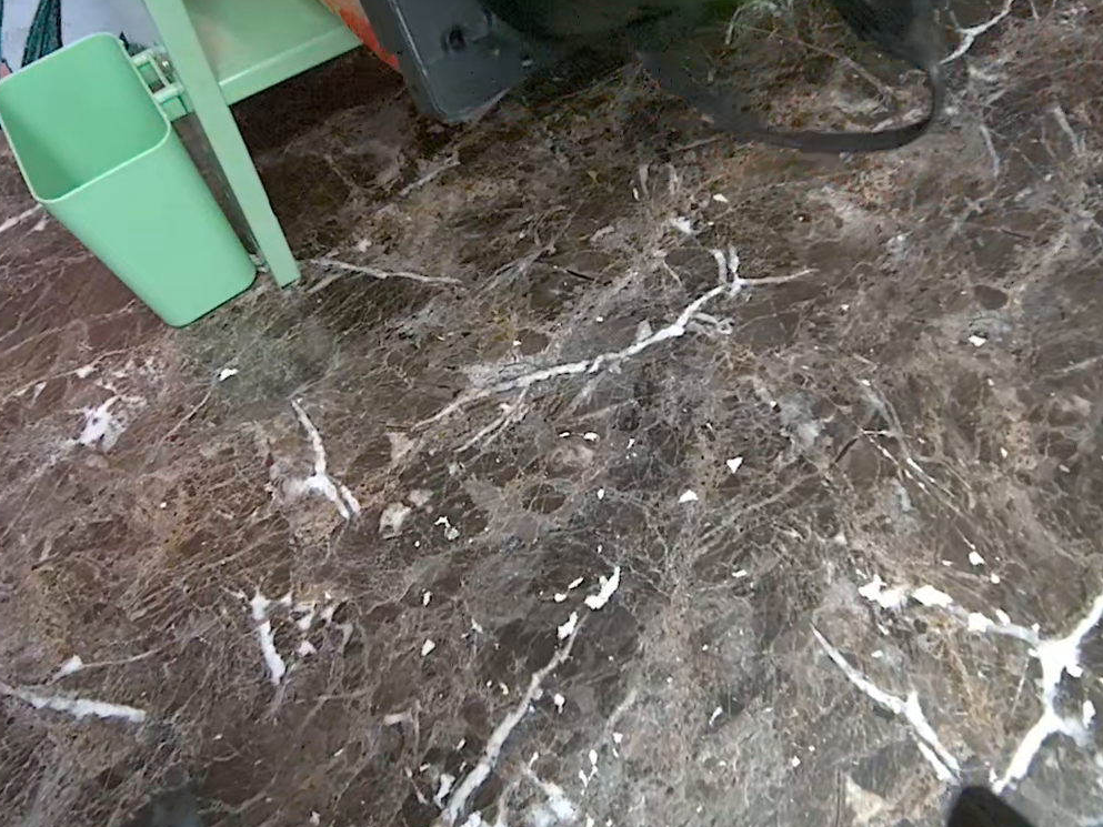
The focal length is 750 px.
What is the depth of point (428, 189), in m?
0.450
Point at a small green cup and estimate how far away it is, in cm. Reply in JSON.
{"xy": [82, 121], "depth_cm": 36.2}
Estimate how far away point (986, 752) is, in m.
0.296
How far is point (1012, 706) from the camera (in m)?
0.305
